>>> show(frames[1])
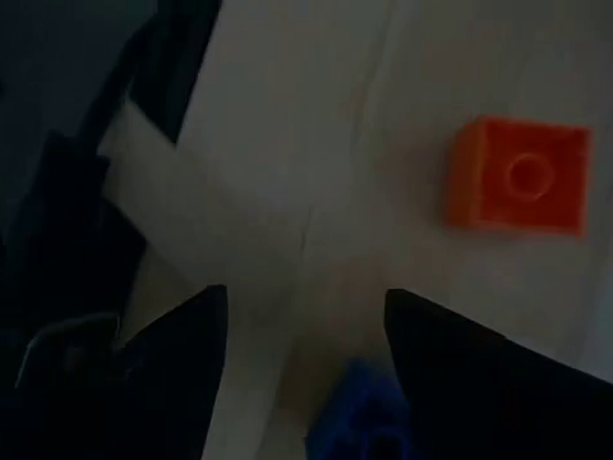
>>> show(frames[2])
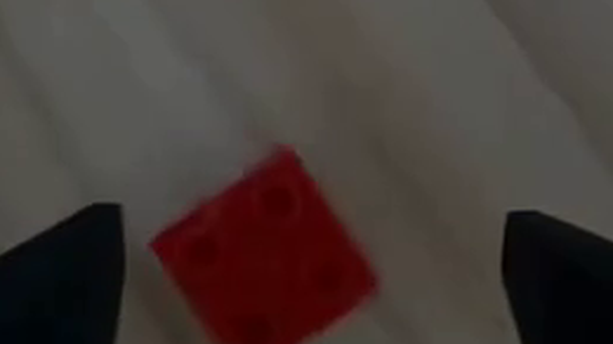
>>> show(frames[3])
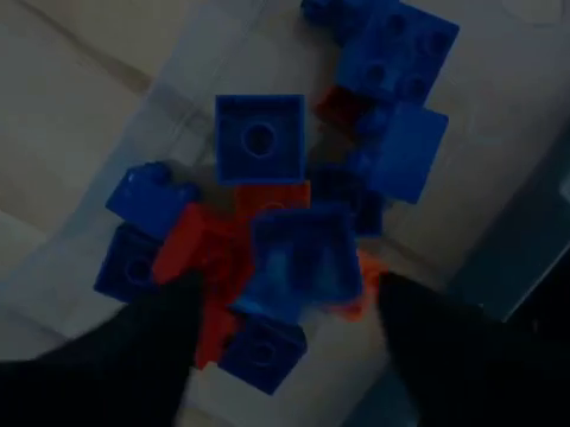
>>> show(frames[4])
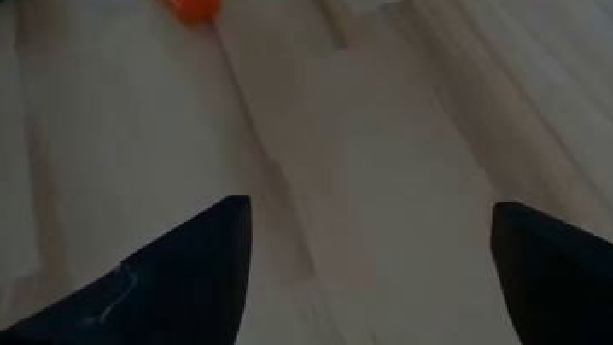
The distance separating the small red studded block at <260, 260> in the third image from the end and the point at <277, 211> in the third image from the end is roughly 1.0 centimetres.
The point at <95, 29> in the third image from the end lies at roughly 15.8 centimetres from the camera.
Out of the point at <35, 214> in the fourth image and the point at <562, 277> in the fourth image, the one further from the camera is the point at <35, 214> in the fourth image.
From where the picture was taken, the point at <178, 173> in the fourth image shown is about 33.5 centimetres away.
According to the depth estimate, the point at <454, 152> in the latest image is 32.5 centimetres from the camera.
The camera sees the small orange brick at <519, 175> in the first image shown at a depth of 12.5 centimetres.
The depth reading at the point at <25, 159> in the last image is 35.0 centimetres.
